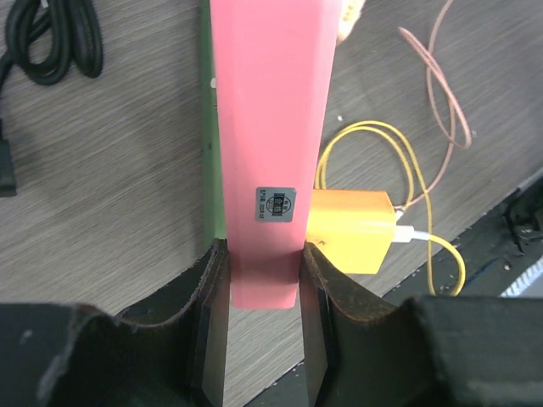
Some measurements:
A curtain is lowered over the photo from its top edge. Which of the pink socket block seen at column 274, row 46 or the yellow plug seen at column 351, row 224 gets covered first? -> The pink socket block
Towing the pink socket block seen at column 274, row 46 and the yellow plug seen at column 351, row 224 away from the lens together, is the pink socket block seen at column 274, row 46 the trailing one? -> Yes
